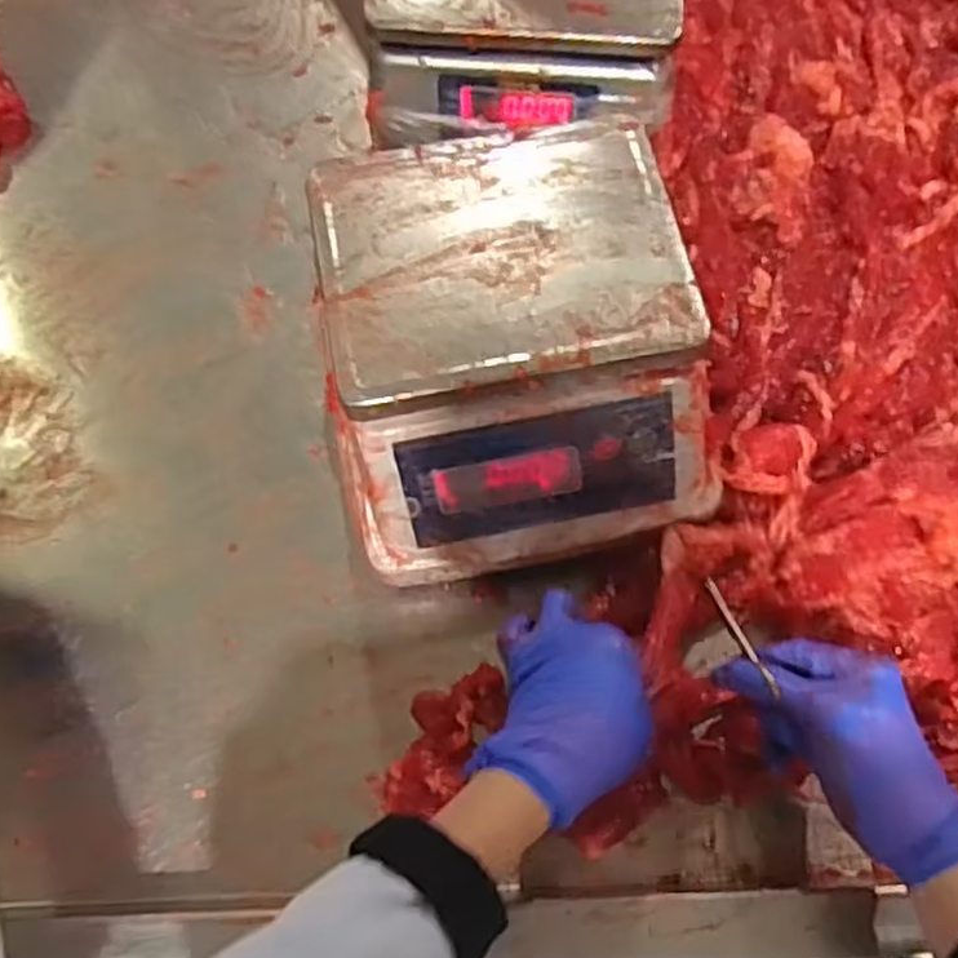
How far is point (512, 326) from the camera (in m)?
0.495
